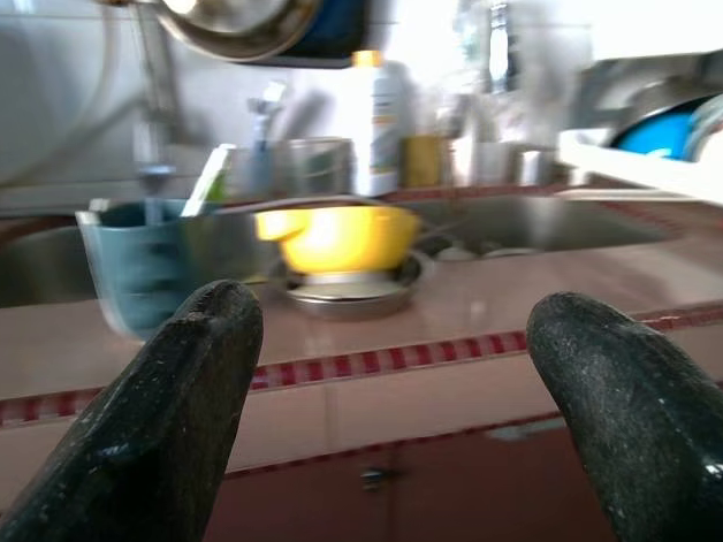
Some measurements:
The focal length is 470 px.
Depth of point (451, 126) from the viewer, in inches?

It's roughly 30.6 in from the lens.

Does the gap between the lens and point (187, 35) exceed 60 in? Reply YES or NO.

NO

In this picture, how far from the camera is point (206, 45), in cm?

About 69.4 cm from the camera.

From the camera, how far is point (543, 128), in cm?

About 84.9 cm.

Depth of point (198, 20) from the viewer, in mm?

Depth: 660 mm.

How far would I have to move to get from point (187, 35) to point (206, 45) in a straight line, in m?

Straight line: 0.031 m.

